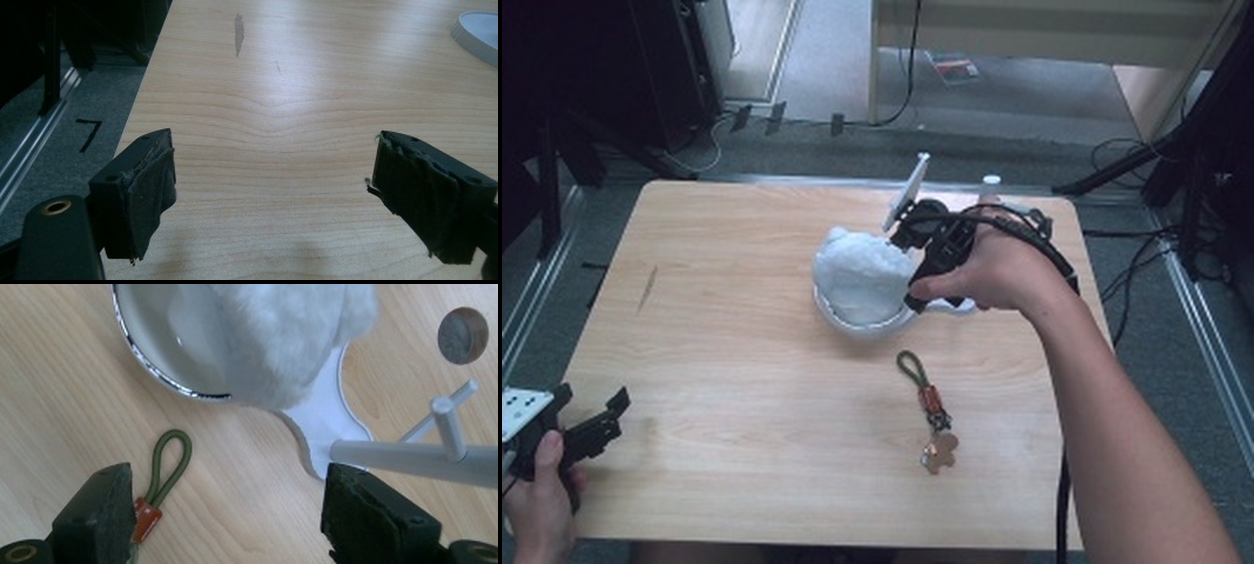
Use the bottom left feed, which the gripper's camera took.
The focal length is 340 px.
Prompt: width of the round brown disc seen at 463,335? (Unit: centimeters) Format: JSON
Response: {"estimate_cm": 4.7}

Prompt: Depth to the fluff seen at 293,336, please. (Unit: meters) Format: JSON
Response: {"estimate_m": 0.136}

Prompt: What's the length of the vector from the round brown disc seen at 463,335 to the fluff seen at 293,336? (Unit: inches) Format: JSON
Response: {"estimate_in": 10.5}

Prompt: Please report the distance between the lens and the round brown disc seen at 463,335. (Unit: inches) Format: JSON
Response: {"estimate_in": 11.9}

